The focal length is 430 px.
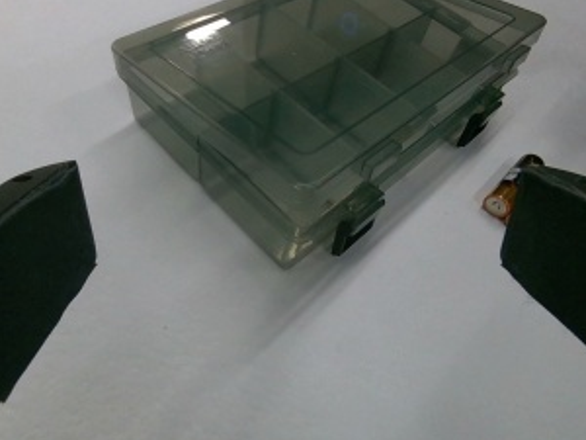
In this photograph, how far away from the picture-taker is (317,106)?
24.7cm

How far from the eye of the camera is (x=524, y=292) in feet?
0.709

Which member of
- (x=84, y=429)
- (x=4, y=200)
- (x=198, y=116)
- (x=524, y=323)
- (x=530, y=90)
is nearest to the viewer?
(x=4, y=200)

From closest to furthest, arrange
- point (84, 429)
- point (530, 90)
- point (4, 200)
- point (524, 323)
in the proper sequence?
point (4, 200) → point (84, 429) → point (524, 323) → point (530, 90)

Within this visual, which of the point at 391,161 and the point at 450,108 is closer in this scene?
the point at 391,161

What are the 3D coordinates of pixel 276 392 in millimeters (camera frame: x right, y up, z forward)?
(-7, -69, 170)

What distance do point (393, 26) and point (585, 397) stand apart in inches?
8.60

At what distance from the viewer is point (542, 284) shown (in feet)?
0.286

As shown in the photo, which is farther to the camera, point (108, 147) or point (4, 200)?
point (108, 147)

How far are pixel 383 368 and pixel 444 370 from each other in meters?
0.027

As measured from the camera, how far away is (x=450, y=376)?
0.611 ft

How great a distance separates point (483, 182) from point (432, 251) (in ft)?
0.214

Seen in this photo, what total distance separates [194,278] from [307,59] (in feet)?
0.435

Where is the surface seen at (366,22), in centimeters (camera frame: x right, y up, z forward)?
(4.4, 11.9, 25.6)

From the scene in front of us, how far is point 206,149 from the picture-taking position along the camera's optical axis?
0.184 metres

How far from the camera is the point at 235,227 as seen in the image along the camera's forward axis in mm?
209

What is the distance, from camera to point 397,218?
0.229 m

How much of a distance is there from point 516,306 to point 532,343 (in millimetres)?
18

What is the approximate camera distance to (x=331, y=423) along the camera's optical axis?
167mm

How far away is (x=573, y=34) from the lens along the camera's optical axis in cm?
37.1

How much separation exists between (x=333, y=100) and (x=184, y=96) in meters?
0.094

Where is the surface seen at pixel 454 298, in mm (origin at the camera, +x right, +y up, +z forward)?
(77, -38, 208)

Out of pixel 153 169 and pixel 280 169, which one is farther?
pixel 153 169
